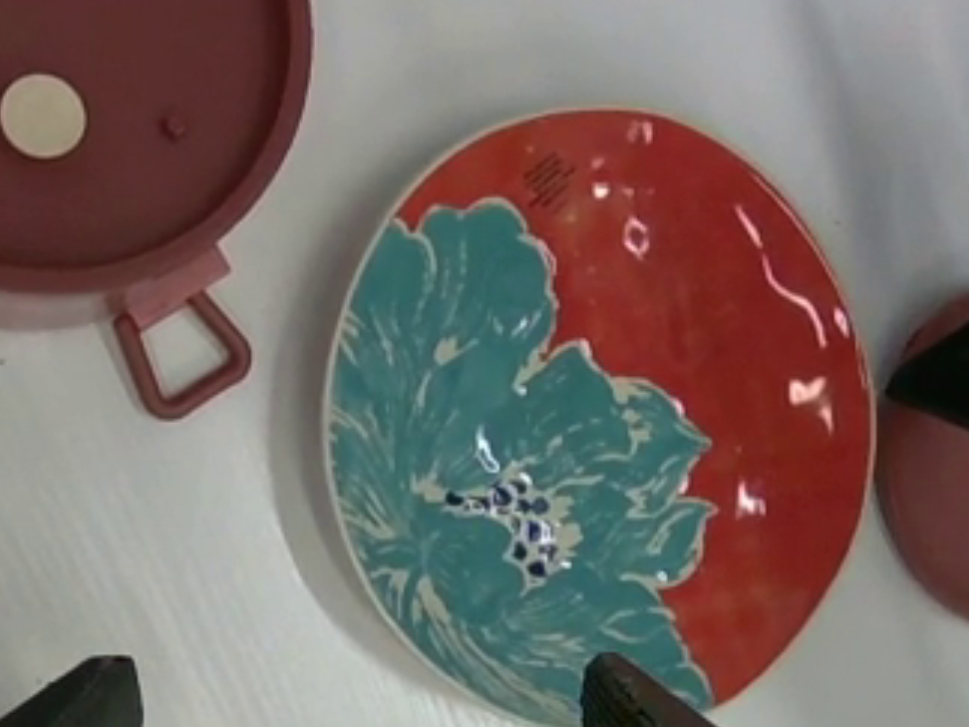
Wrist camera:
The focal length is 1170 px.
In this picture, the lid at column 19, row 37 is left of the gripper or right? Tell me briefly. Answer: Left, I think.
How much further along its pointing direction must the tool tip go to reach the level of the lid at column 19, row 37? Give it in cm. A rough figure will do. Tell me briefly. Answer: 21 centimeters forward.
